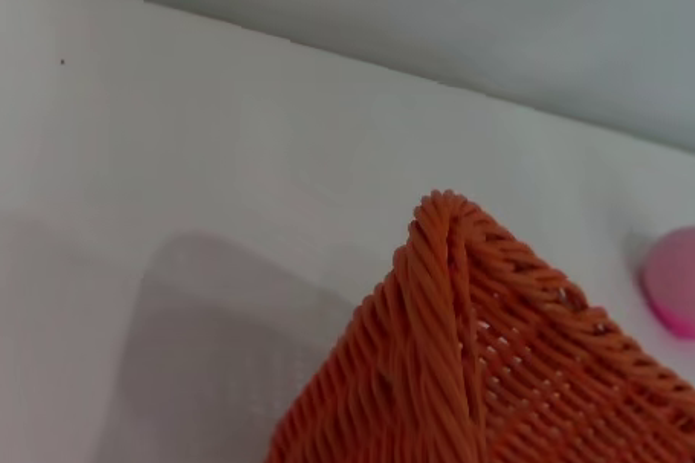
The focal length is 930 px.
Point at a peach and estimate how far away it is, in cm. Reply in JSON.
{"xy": [688, 280], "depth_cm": 45.0}
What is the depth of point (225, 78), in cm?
42.3
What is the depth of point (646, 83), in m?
0.543
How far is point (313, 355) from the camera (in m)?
0.349
